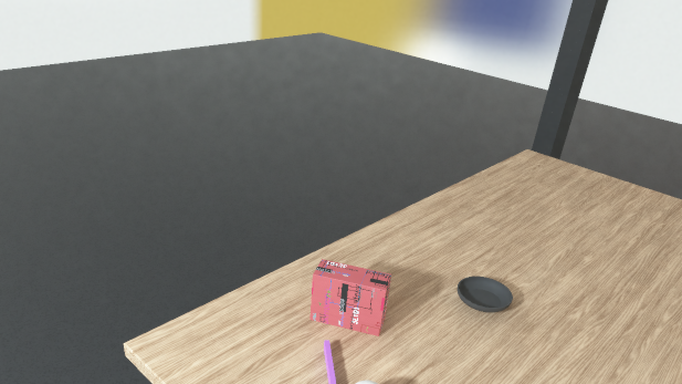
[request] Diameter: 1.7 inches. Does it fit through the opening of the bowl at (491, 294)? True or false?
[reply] true
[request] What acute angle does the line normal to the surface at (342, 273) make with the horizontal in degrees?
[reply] 89°
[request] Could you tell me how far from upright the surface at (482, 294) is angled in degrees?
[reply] 89°
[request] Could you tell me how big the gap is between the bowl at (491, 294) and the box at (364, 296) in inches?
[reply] 5.8 inches
